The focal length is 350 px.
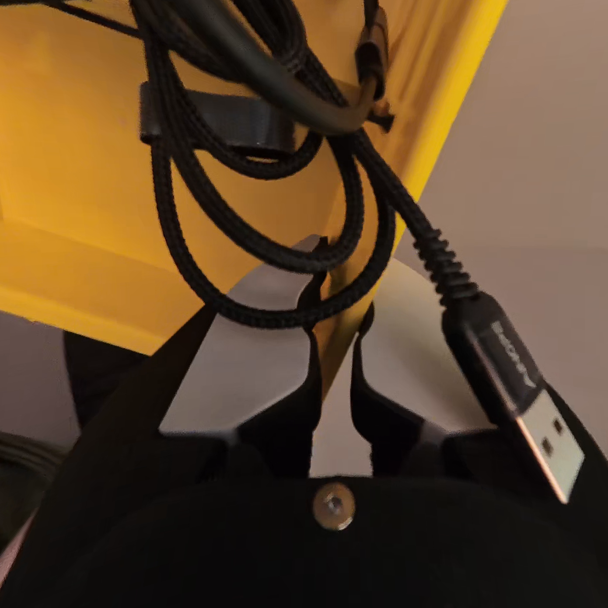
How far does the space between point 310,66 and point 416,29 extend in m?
0.038

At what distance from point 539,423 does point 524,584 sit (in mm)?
27

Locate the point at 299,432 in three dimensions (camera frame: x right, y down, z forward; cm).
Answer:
(0.0, 2.6, 7.9)

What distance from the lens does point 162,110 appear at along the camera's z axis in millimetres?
71

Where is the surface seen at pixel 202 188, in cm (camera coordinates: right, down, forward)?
(-2.0, -2.4, 7.1)

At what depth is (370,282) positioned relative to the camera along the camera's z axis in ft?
0.265

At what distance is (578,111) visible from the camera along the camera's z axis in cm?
13.3

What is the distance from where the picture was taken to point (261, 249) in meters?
0.071

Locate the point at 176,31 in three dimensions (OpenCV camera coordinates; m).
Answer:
(-0.025, -0.055, 0.067)

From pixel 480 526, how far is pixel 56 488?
2.54 inches

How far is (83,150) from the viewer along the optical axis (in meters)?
0.184

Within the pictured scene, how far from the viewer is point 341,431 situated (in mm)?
286

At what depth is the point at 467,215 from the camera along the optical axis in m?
0.169

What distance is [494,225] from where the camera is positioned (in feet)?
0.556

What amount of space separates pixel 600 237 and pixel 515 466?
0.543ft

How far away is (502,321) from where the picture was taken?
0.206 ft

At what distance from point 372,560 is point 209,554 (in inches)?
0.83
